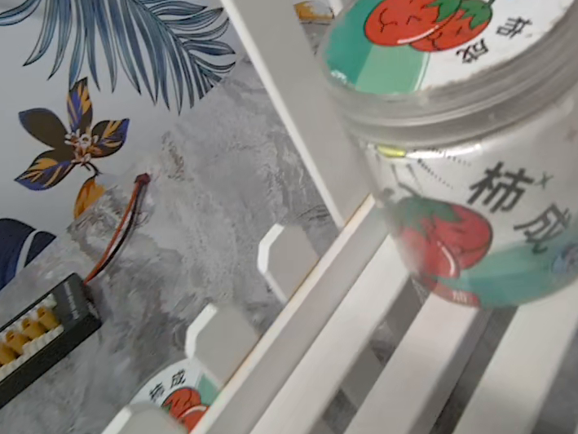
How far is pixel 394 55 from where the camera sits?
0.151 meters

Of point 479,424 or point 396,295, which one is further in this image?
point 396,295

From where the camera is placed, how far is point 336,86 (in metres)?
0.153

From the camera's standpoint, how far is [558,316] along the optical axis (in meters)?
0.173

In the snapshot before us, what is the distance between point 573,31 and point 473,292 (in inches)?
3.41

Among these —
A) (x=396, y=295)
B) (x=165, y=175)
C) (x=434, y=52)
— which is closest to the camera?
(x=434, y=52)

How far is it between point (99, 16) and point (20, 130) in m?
0.145

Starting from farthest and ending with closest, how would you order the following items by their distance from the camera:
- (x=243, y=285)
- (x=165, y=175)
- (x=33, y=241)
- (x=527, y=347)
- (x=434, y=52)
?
(x=33, y=241) > (x=165, y=175) > (x=243, y=285) > (x=527, y=347) > (x=434, y=52)

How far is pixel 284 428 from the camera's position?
189 millimetres

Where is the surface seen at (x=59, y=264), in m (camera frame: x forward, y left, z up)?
(0.582, 0.222, -0.043)

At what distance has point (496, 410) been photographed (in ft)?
0.536

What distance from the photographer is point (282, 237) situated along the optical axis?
0.650 feet

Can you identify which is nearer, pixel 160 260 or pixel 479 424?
pixel 479 424

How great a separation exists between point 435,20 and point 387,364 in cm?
10.8

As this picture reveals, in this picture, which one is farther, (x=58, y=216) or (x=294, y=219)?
(x=58, y=216)

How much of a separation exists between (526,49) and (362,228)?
105mm

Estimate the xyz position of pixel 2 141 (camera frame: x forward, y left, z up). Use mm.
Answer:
(622, 297, 76)

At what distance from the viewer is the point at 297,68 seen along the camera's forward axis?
18.5 centimetres

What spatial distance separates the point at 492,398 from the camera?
0.167m

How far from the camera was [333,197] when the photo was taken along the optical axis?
0.698 ft

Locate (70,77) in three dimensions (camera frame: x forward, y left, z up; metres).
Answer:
(0.646, 0.239, 0.147)

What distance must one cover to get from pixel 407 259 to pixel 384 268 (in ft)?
0.057

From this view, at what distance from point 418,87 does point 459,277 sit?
71 mm
